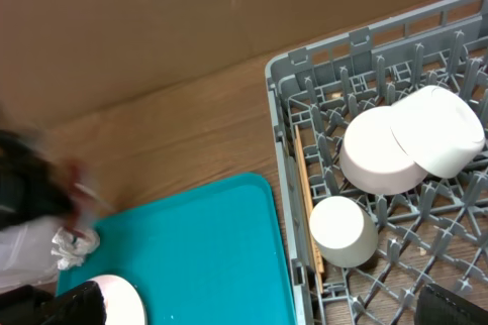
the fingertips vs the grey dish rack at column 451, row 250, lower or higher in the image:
lower
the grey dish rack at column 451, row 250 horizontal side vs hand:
right
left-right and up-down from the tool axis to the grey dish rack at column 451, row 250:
right: 23.7 centimeters, down: 17.7 centimeters
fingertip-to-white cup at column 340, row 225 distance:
25.8 centimeters
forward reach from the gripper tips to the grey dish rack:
26.2 centimeters
